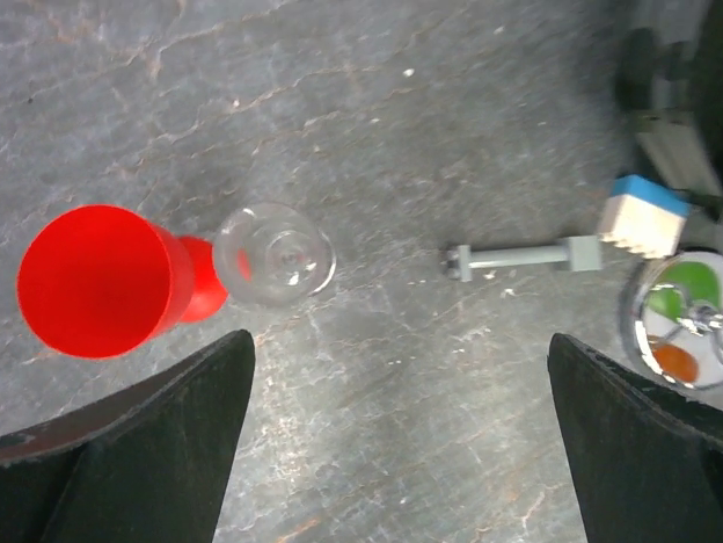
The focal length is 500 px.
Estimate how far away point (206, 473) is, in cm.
11.2
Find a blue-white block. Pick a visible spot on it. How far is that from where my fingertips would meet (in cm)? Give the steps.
Where the fingertips would meet: pixel (403, 343), depth: about 14.9 cm
Blue-white block: pixel (645, 214), depth: about 46.4 cm
Forward = object depth - fingertip depth = 46.4 - 14.9 = 31.5 cm
Right of the fingertips: about 22.1 cm
Down from the fingertips: about -8.0 cm
Straight-line distance = sqrt(forward^2 + right^2 + down^2) = sqrt(31.5^2 + 22.1^2 + (-8.0)^2) = 39.3 cm
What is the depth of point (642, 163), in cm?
49.6
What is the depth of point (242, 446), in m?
0.45
